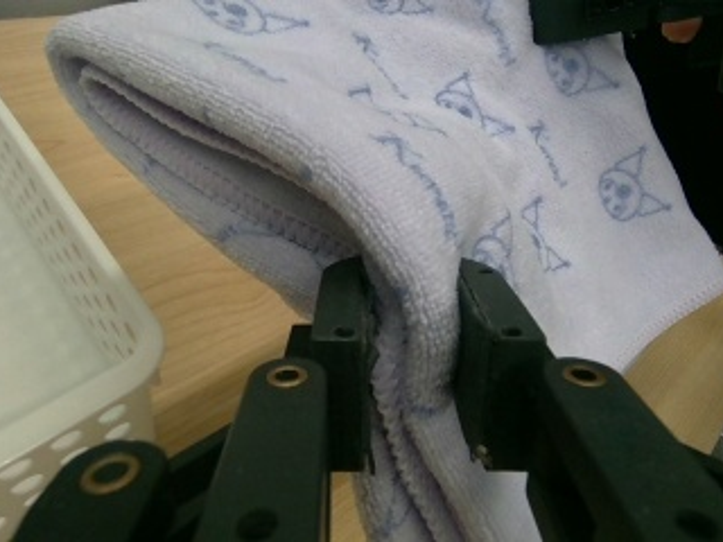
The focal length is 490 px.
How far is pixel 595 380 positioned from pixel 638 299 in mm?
123

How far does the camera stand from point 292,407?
0.206ft

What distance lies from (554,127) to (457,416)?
0.12m

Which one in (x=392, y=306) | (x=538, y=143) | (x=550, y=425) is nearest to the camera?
(x=550, y=425)

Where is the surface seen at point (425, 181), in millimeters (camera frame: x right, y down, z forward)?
(12, -17, 93)

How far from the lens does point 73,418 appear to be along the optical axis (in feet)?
0.45

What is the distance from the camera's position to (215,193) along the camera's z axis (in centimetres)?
9.9

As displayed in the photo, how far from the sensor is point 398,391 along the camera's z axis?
0.09 m

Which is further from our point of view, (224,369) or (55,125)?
(55,125)

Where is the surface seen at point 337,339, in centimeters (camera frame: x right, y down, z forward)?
(-0.4, 1.0, 7.4)

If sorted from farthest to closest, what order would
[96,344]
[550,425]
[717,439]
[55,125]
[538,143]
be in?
[55,125]
[717,439]
[96,344]
[538,143]
[550,425]

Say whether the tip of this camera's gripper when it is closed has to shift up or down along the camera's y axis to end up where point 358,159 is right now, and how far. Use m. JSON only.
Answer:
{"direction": "up", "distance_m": 0.027}

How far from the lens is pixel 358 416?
0.08 metres

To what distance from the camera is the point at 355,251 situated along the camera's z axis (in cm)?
10.2

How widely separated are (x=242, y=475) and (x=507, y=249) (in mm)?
84

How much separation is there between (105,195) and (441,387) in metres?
0.29

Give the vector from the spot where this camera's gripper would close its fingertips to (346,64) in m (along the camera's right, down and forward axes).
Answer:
(-0.012, -0.060, 0.012)

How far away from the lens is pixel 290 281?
102mm

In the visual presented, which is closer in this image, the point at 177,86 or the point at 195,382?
the point at 177,86

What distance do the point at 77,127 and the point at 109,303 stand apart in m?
0.23

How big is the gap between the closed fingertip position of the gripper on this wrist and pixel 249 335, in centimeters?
16.6

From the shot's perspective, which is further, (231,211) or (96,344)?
(96,344)

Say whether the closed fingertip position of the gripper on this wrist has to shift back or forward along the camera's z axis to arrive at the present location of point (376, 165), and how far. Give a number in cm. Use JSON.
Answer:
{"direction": "back", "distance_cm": 2.6}

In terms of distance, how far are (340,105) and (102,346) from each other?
7.09 inches

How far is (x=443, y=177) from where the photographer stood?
3.84 inches

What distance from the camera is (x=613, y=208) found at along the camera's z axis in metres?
0.18

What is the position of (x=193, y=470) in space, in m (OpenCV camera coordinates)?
(-0.023, 0.027, 0.065)
